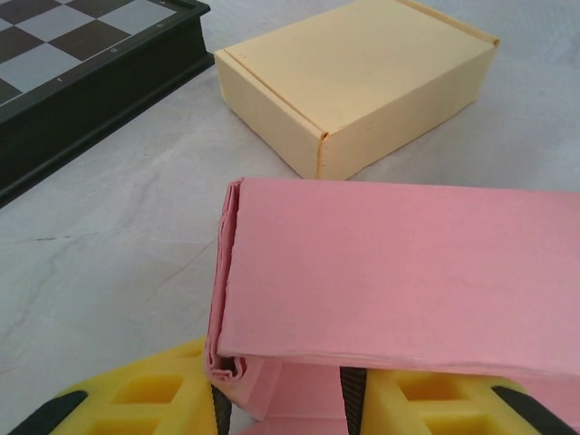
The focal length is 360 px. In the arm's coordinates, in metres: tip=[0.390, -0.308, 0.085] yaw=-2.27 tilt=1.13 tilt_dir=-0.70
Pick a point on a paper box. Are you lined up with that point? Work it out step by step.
Paper box: at (401, 276)
Spot straight below the gripper: (287, 353)
Gap right in the picture ≈ 0.022 m
Gap up in the picture ≈ 0.003 m
Picture right, in the arm's axes = (cos(yaw), sin(yaw)) = (cos(-2.27), sin(-2.27)) = (-0.644, -0.765)
Picture up, in the arm's axes = (-sin(yaw), cos(yaw)) = (0.765, -0.644)
Move = gap right × picture right + gap up × picture up = 0.022 × (-0.644, -0.765) + 0.003 × (0.765, -0.644) = (-0.012, -0.019) m
Goal = tip + move = (0.390, -0.308) + (-0.012, -0.019) = (0.378, -0.327) m
Distance to move = √((-0.012)² + (-0.019)²) = 0.022 m
Lined up (within 0.02 m)? 0.022 ≥ 0.02, so no
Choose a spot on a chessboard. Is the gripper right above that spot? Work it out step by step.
Chessboard: at (71, 52)
Spot straight below the gripper: (287, 353)
Gap right in the picture ≈ -0.138 m
Gap up in the picture ≈ 0.198 m
Picture right, in the arm's axes = (cos(yaw), sin(yaw)) = (cos(-2.27), sin(-2.27)) = (-0.644, -0.765)
Picture up, in the arm's axes = (-sin(yaw), cos(yaw)) = (0.765, -0.644)
Move = gap right × picture right + gap up × picture up = -0.138 × (-0.644, -0.765) + 0.198 × (0.765, -0.644) = (0.240, -0.022) m
Goal = tip + move = (0.390, -0.308) + (0.240, -0.022) = (0.630, -0.330) m
Distance to move = √(0.240² + (-0.022)²) = 0.241 m
Lined up (within 0.02 m)? 0.241 ≥ 0.02, so no
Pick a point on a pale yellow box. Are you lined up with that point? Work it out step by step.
Pale yellow box: at (341, 86)
Spot straight below the gripper: (287, 353)
Gap right in the picture ≈ 0.032 m
Gap up in the picture ≈ 0.151 m
Picture right, in the arm's axes = (cos(yaw), sin(yaw)) = (cos(-2.27), sin(-2.27)) = (-0.644, -0.765)
Picture up, in the arm's axes = (-sin(yaw), cos(yaw)) = (0.765, -0.644)
Move = gap right × picture right + gap up × picture up = 0.032 × (-0.644, -0.765) + 0.151 × (0.765, -0.644) = (0.095, -0.122) m
Goal = tip + move = (0.390, -0.308) + (0.095, -0.122) = (0.485, -0.430) m
Distance to move = √(0.095² + (-0.122)²) = 0.155 m
Lined up (within 0.02 m)? 0.155 ≥ 0.02, so no
